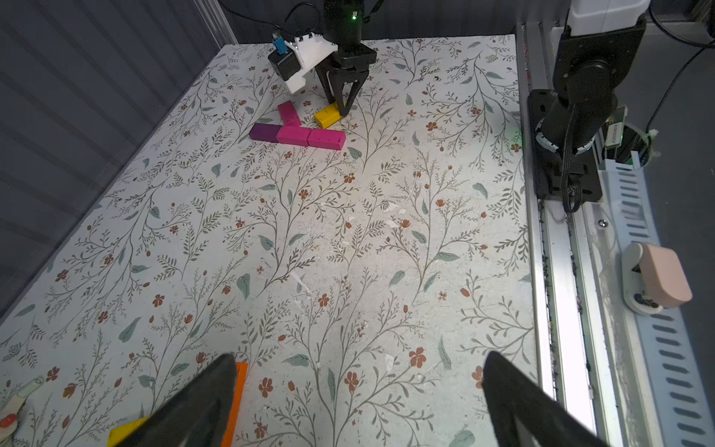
* **the base rail at (x=561, y=271) horizontal side vs hand:** right
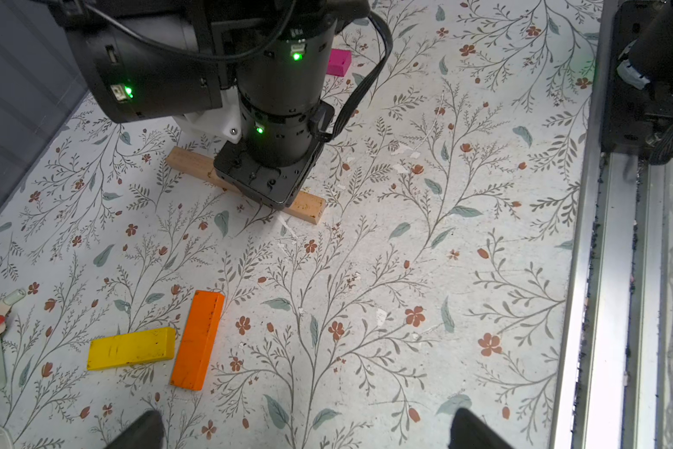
* **the yellow block at (x=132, y=349) horizontal side vs hand:** left
